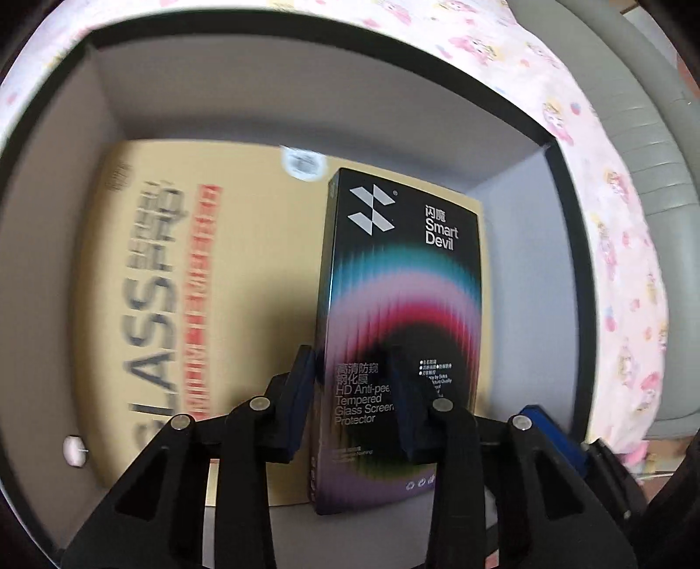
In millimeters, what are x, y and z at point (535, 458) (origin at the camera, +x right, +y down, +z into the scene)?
(55, 50, 52)

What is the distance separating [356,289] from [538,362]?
0.119 metres

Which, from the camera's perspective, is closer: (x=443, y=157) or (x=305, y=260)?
(x=305, y=260)

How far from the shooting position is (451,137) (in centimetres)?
16.1

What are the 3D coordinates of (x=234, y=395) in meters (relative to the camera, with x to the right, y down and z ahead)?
(-0.055, 0.054, 0.115)

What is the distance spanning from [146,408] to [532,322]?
0.220 metres

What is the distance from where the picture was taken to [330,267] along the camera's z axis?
0.121 m

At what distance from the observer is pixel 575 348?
103 mm

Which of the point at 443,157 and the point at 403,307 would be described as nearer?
the point at 403,307

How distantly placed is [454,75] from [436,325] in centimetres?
14.4

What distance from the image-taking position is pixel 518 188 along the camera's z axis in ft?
0.473

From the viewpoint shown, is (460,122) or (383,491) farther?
(460,122)

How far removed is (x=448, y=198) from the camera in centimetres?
17.5

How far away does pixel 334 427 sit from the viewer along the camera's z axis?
0.355 ft

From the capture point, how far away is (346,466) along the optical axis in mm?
106

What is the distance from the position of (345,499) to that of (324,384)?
0.065 meters

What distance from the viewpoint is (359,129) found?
158 millimetres

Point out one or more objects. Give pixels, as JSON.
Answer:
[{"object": "tan Glass Pro box", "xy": [175, 284]}]
